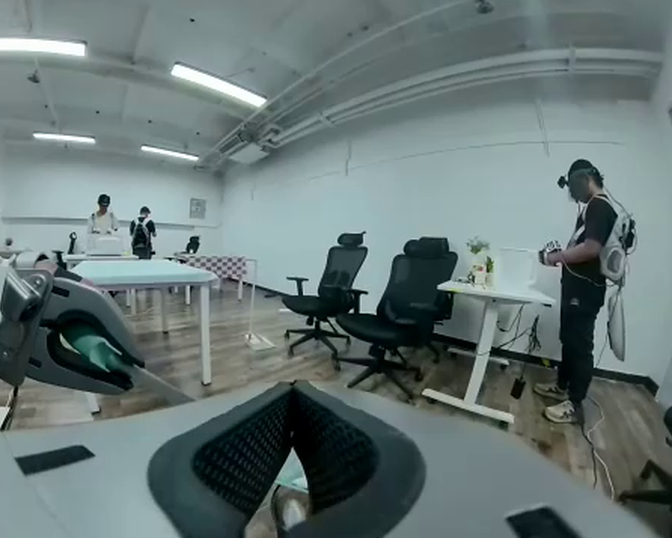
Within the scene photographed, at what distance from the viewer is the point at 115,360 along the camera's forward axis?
0.14 meters

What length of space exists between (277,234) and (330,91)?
101.91 inches

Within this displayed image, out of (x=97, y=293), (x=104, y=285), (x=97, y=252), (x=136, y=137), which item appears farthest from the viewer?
(x=136, y=137)

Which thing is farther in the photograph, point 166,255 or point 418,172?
point 166,255

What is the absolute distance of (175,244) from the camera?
15.555 ft

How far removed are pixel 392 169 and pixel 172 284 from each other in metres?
2.73

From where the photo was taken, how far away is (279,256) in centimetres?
412.3

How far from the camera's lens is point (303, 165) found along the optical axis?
3.72m

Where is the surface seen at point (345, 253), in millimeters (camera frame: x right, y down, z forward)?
(100, -151, 2282)

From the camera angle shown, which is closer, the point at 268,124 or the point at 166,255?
the point at 268,124

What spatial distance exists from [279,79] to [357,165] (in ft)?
6.01

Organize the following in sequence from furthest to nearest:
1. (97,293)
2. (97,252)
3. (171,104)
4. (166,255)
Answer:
1. (166,255)
2. (171,104)
3. (97,252)
4. (97,293)

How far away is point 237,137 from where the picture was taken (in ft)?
12.02

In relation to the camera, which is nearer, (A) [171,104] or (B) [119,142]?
(A) [171,104]

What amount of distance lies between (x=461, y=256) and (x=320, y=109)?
2961 mm

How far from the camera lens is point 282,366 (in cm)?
163.2

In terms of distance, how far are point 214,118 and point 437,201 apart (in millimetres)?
4057

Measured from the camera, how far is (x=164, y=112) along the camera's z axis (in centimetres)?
288.5

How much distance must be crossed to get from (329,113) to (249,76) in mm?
1463

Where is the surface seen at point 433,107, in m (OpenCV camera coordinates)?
(1.244, -1.933, 2.400)

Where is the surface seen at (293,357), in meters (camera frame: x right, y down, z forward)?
(-0.346, 0.751, 1.810)

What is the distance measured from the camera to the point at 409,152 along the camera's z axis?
2.63 metres

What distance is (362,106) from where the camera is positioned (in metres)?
2.47
